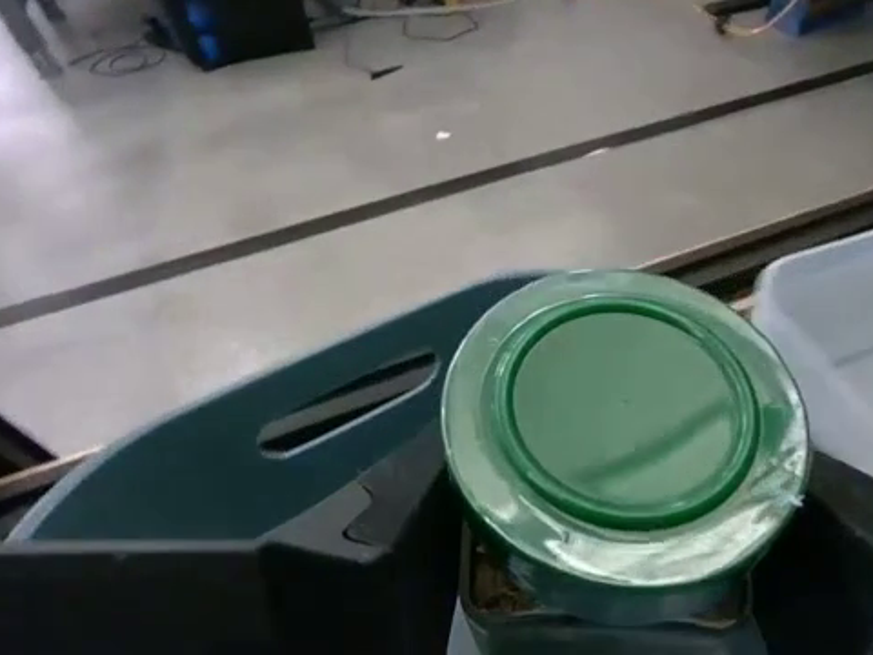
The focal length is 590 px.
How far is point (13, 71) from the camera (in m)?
2.209
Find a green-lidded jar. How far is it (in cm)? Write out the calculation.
Position in the image: (624, 415)
Opposite edges: (484, 315), (753, 562)
Span in pixels = sqrt((753 - 484)^2 + (562 - 315)^2) = 365 px
Actual span ≈ 4.6 cm
Depth = focal length * actual span / span in pixels = 590 * 4.6 / 365 = 7.4 cm
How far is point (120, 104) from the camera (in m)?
2.041
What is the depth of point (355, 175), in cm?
173.6
